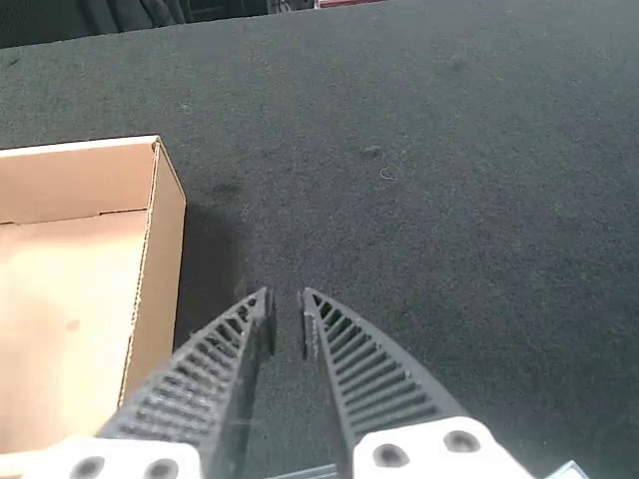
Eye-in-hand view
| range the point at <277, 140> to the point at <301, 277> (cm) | 11.4 |
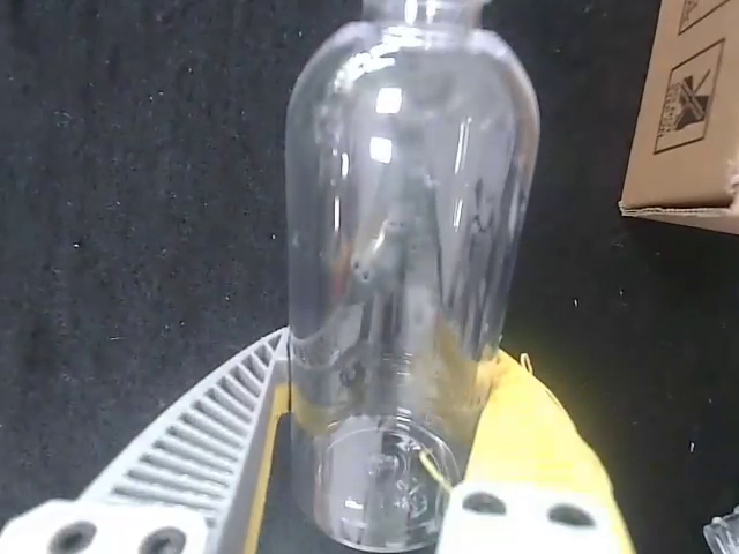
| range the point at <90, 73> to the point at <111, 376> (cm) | 9.6 |
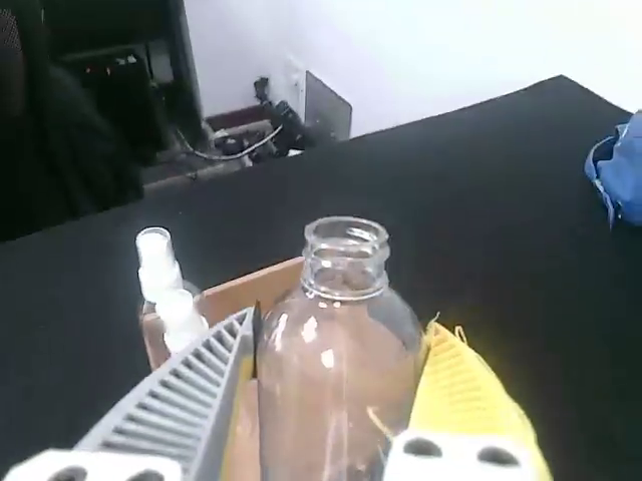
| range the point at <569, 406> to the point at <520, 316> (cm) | 8.1 |
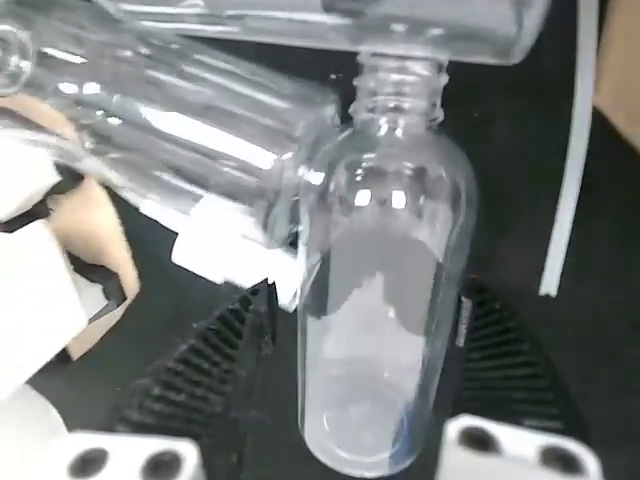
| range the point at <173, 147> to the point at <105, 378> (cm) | 13.0 |
